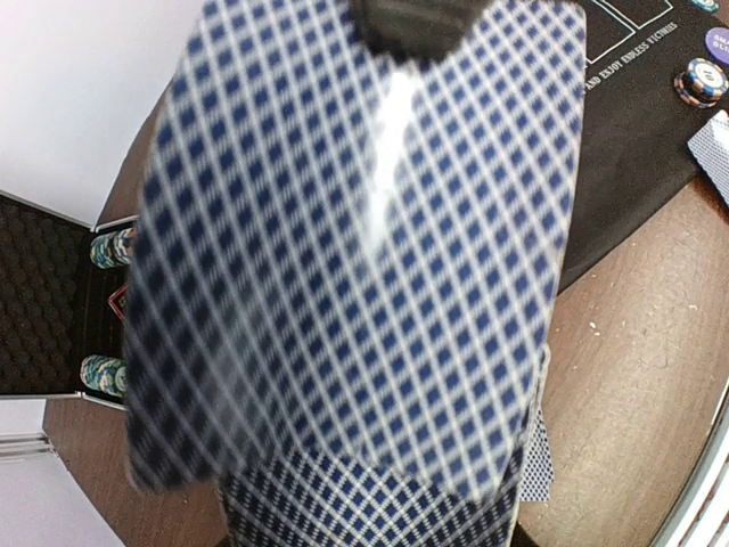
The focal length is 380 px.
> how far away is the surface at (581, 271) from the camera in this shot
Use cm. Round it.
Around 24 cm
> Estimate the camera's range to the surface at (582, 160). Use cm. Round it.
Around 25 cm
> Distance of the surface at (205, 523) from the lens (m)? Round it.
Around 0.30 m
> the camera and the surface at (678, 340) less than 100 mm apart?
No
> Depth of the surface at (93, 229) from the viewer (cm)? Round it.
Around 38 cm
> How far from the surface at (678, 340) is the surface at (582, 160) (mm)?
Around 153 mm
